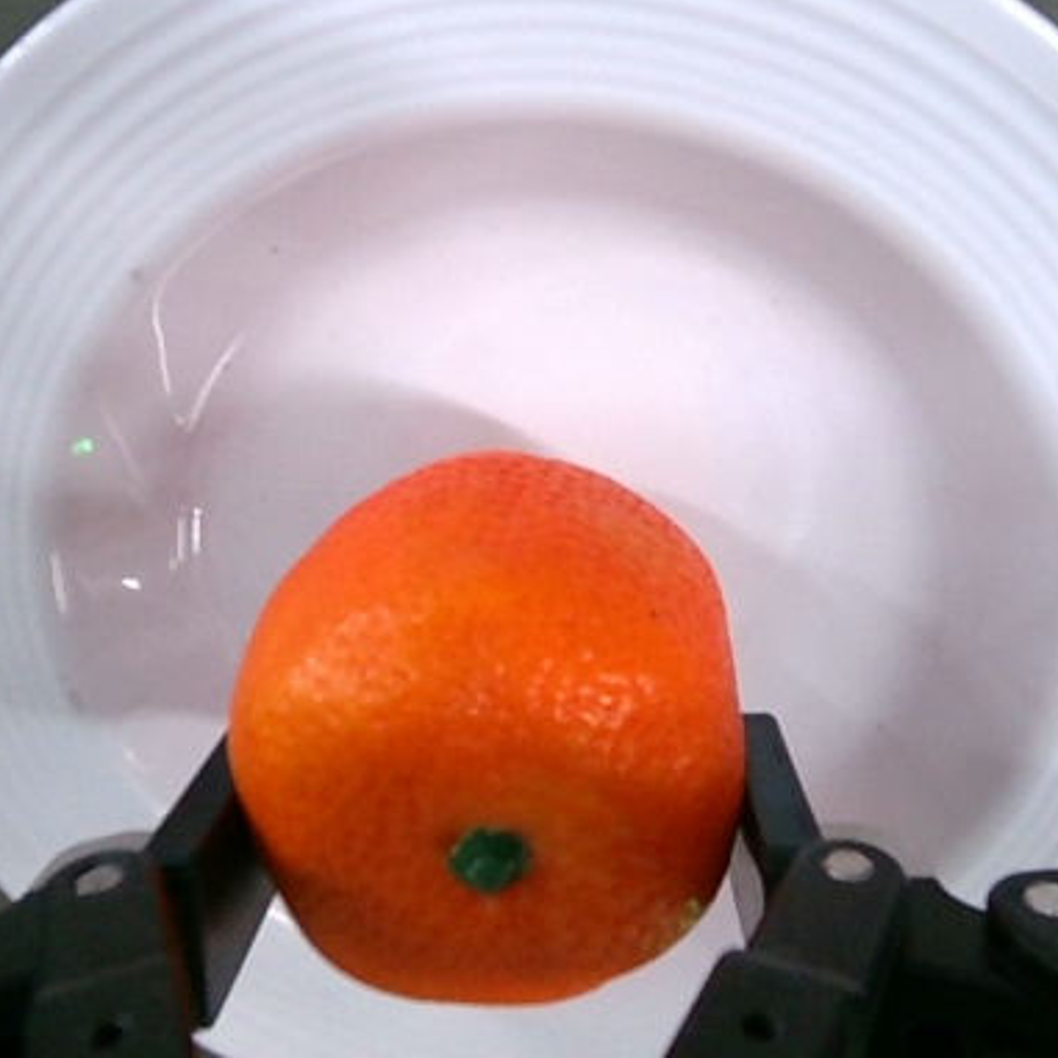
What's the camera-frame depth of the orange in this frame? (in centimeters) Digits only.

11.7

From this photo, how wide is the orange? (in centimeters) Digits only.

6.1

